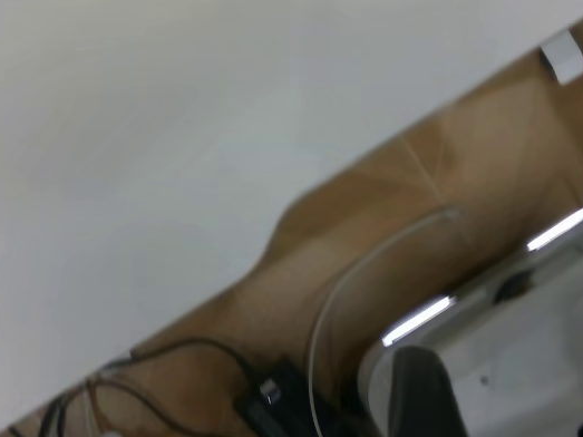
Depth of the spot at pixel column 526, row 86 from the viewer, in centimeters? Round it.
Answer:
150 cm
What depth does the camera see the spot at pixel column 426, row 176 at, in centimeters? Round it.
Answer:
146 cm
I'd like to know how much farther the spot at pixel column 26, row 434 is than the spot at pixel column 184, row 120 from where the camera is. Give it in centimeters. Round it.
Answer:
95 cm
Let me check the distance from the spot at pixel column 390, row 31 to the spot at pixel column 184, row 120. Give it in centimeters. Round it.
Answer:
13 cm
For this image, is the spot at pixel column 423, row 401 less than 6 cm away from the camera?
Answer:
no
